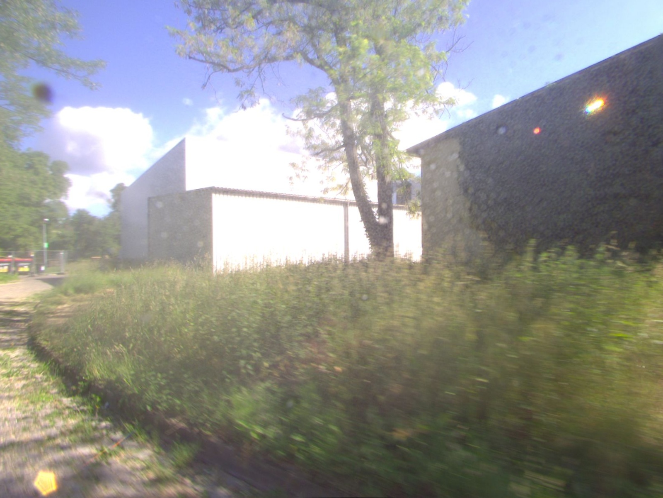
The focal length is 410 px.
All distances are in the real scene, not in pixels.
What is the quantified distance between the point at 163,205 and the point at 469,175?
22.1 m

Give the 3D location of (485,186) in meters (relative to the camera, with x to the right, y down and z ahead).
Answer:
(4.15, -1.60, 10.74)

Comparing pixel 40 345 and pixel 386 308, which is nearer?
pixel 386 308

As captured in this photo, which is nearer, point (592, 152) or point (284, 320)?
point (284, 320)

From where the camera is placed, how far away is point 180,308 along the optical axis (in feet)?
17.5

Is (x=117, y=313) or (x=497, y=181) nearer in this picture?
(x=117, y=313)

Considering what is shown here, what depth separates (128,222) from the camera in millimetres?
82023

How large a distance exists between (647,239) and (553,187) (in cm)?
229

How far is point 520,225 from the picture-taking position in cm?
983

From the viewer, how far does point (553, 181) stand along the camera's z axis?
9.28m

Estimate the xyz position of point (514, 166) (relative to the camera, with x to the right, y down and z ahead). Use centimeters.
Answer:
(458, -198, 1001)

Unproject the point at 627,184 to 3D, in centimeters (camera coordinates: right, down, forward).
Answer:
(584, -121, 777)

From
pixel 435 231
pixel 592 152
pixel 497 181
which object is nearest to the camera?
pixel 592 152

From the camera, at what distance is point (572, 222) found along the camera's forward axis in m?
8.53

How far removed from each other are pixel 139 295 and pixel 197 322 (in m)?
2.01

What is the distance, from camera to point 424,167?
12693 millimetres

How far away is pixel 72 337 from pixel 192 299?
8.49 feet

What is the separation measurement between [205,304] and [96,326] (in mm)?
2567

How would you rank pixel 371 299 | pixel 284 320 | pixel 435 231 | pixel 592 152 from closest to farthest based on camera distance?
1. pixel 371 299
2. pixel 284 320
3. pixel 592 152
4. pixel 435 231

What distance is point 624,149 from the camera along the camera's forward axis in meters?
8.09

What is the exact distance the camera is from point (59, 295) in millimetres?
15294

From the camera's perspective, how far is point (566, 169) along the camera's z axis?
879 centimetres

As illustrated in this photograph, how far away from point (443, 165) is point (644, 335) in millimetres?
9289
